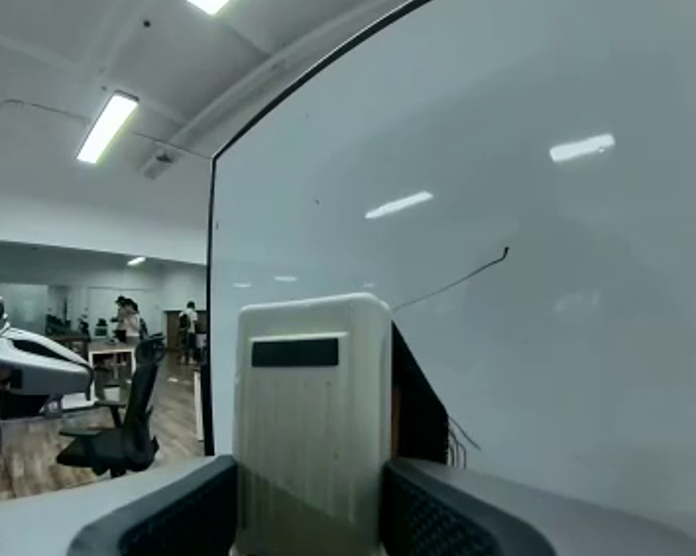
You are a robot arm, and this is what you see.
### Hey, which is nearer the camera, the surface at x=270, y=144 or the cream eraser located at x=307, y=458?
the cream eraser located at x=307, y=458

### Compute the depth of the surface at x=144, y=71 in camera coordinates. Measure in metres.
2.297 m

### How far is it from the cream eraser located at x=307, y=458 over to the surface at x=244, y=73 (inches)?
137.6 in

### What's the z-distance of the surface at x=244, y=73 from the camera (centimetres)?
265.0 cm

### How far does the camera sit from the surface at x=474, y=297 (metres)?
0.303 m

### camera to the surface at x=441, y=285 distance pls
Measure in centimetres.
33.0 cm

